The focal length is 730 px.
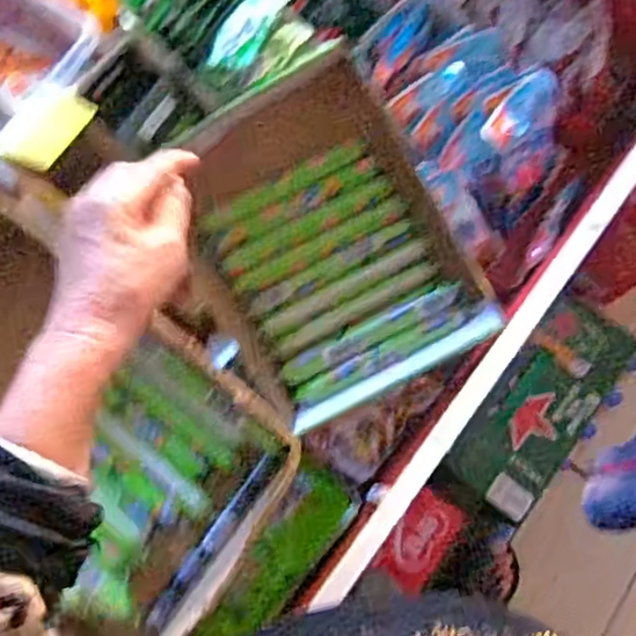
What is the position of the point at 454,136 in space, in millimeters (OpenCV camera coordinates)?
(116, -155, 613)

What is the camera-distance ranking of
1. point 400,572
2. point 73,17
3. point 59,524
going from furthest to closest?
point 400,572 > point 73,17 > point 59,524

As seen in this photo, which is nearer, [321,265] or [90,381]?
[90,381]

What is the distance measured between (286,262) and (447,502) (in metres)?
0.42

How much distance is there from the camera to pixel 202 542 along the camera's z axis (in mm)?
546

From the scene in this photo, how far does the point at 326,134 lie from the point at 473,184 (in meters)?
0.14

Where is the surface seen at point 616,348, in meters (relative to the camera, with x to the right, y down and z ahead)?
(0.364, 0.034, 0.910)

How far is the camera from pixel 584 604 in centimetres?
126.6

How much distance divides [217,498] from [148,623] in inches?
3.75

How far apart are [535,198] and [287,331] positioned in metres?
0.26

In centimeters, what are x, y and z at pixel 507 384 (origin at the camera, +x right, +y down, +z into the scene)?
(22.3, 7.5, 87.5)

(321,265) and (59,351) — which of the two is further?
(321,265)

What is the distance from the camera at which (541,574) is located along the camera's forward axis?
129.4cm

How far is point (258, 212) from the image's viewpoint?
57.3 centimetres

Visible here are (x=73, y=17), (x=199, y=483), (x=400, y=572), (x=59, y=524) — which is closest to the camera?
(x=59, y=524)

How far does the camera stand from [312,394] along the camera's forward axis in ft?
1.97

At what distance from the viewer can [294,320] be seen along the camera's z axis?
59.9cm

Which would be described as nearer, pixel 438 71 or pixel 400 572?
pixel 438 71

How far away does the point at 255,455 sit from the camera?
1.849 feet

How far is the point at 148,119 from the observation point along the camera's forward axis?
0.60m

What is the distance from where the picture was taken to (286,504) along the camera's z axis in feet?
1.98

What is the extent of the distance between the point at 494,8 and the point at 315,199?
256 millimetres

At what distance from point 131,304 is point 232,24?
317mm
